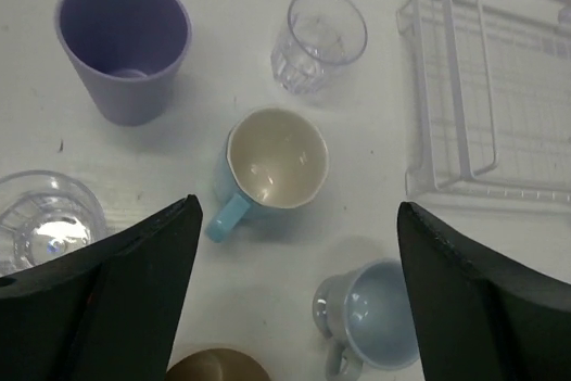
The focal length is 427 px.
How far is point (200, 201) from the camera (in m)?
0.406
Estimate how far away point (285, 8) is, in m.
0.504
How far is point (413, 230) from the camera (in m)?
0.129
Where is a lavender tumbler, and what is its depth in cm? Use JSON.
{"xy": [124, 42], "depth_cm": 37.3}
